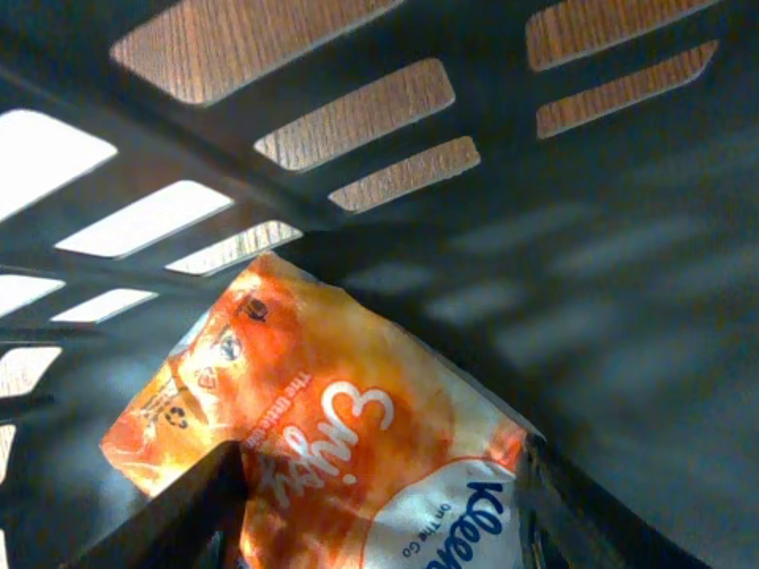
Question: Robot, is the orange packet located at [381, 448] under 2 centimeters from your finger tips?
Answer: Yes.

